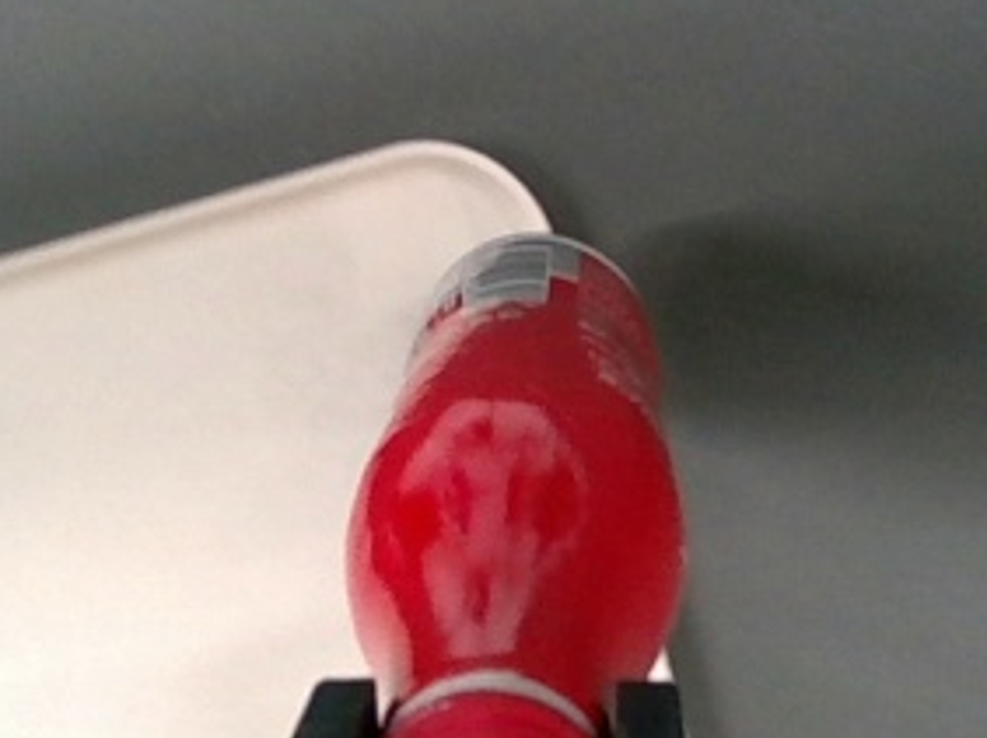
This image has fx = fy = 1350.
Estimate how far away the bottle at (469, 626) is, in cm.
18.0
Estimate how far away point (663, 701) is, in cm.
14.4
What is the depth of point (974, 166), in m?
0.34
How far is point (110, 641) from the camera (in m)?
0.38
